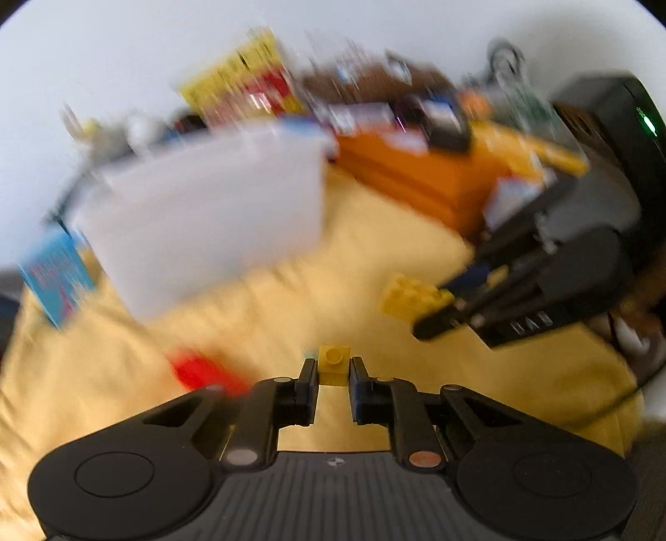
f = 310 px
> Is the spot at pixel <329, 100> more distant from the camera than 70cm?
no
> Between the spot at pixel <329, 100> and the spot at pixel <522, 436>, what's the distance, in centimetres?
61.8cm
> Determine whether the spot at pixel <334, 337> is positioned at a distance of less than 60cm from the camera.
yes
> how far away is the spot at pixel <479, 156> from the camera in this shot
(Unit: centimetres)
39.3cm
> Which one is farther, camera-wise: the spot at pixel <398, 429> or the spot at pixel <109, 239>?
the spot at pixel <109, 239>
